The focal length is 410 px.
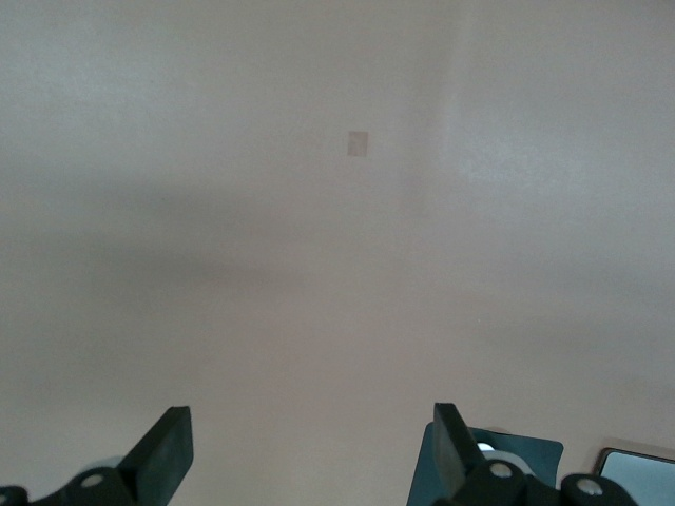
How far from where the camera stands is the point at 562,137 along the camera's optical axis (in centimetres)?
49.7

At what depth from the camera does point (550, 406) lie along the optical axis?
0.572 meters

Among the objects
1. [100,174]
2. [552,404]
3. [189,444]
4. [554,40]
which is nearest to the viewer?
[189,444]

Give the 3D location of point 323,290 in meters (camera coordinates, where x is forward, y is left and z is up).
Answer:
(0.537, 0.023, -0.043)

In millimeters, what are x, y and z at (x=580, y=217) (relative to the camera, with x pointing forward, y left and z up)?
(517, -306, 51)

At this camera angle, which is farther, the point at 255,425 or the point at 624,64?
the point at 255,425

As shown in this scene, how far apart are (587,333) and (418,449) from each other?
11.25 inches

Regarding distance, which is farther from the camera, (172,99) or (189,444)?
(172,99)

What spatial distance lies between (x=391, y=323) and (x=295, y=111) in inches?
11.66

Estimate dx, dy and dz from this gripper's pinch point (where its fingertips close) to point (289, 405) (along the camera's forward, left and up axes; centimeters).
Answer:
(40.8, 6.2, -14.5)

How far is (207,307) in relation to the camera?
542mm

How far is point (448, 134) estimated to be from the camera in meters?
0.496

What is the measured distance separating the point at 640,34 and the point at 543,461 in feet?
1.875

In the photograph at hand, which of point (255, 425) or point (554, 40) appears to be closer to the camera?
point (554, 40)

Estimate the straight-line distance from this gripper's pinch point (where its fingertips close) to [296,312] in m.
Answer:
0.382

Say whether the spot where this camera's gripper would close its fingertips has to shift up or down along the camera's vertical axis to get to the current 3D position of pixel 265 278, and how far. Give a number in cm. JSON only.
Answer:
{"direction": "up", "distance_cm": 3.5}

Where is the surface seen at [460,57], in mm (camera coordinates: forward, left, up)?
(478, -141, 236)

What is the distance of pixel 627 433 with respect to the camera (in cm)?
58.1

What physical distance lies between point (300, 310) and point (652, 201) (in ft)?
1.545

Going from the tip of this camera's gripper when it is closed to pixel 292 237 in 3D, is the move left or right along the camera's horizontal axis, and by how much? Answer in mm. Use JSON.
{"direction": "left", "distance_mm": 51}

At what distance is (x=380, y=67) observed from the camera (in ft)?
1.576

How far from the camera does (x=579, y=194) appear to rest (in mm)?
511

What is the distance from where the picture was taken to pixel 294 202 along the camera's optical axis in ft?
1.686

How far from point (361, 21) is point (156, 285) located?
41.3 cm

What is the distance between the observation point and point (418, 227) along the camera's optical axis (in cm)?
52.0

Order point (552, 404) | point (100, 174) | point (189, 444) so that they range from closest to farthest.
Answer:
point (189, 444), point (100, 174), point (552, 404)

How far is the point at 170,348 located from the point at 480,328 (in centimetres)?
42.0
